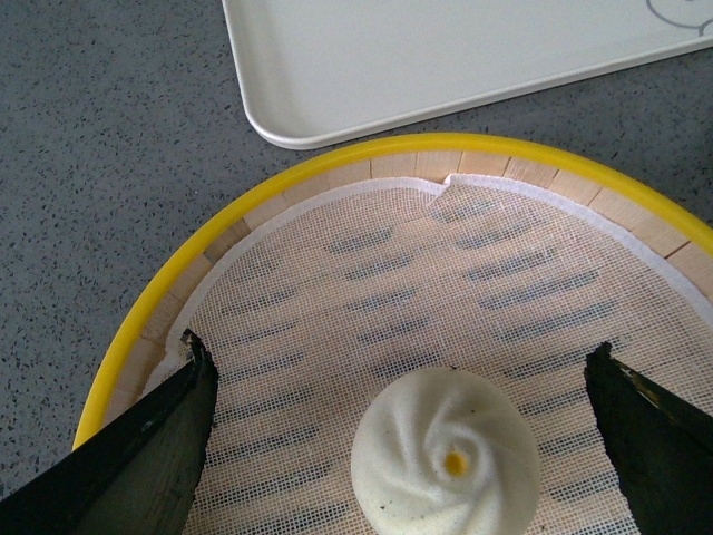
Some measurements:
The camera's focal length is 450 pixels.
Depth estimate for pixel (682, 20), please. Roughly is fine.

26 cm

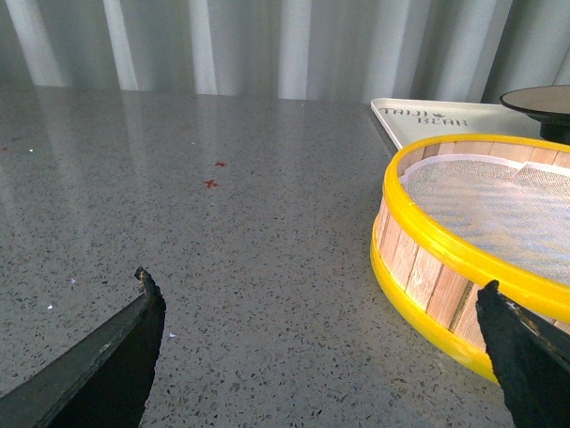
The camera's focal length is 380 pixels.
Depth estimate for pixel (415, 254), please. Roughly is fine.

22 cm

